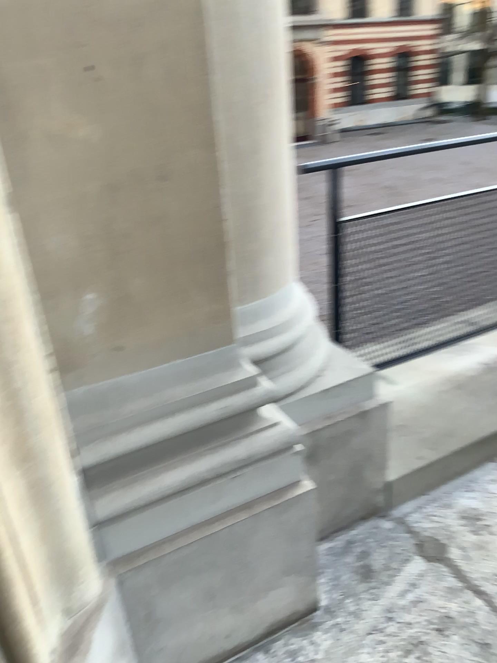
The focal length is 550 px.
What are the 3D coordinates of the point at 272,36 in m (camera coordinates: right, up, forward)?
(0.06, 0.69, 1.32)

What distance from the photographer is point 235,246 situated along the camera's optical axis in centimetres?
124

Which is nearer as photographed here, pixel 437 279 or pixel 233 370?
pixel 233 370

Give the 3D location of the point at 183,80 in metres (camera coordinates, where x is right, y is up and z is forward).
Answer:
(-0.12, 0.47, 1.06)

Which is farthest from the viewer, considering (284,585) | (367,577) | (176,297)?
(367,577)

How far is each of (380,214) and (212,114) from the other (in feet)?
3.46

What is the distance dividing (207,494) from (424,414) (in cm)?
121

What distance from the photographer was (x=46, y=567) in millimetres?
1020

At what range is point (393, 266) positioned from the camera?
6.95 ft

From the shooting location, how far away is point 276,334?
1.58 m

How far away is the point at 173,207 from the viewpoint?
3.76 feet

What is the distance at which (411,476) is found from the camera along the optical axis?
1.96 m

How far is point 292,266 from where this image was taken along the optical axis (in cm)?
159

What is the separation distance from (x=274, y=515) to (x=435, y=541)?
0.74m

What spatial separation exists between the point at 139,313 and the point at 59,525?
0.45 metres

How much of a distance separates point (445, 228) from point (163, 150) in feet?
4.74

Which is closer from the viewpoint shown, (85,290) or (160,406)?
(85,290)

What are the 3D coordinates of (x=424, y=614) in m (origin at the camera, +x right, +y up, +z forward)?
(0.52, -0.84, 1.61)

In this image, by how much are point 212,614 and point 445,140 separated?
1720mm

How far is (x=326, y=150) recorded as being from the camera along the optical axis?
5.30 ft

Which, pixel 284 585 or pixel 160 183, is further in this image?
pixel 284 585

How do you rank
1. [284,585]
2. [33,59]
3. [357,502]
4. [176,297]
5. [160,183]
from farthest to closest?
1. [357,502]
2. [284,585]
3. [176,297]
4. [160,183]
5. [33,59]

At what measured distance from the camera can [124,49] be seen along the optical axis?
1.00 meters
